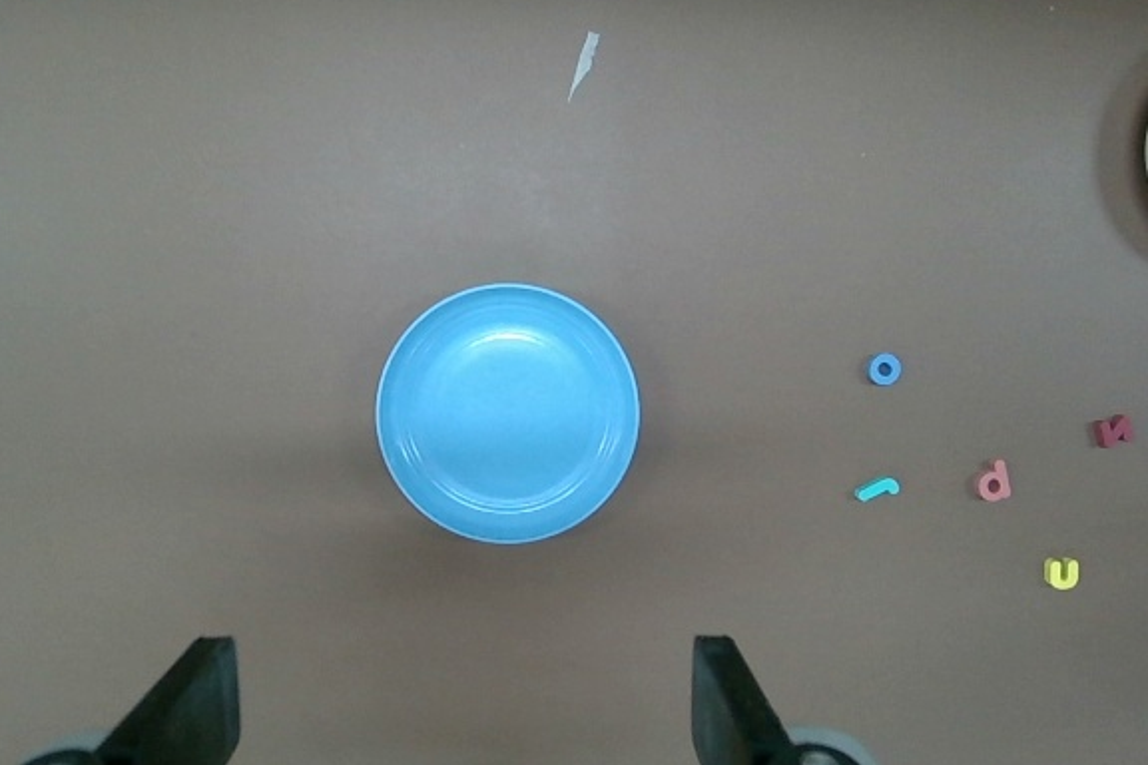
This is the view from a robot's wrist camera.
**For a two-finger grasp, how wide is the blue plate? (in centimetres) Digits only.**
19.6

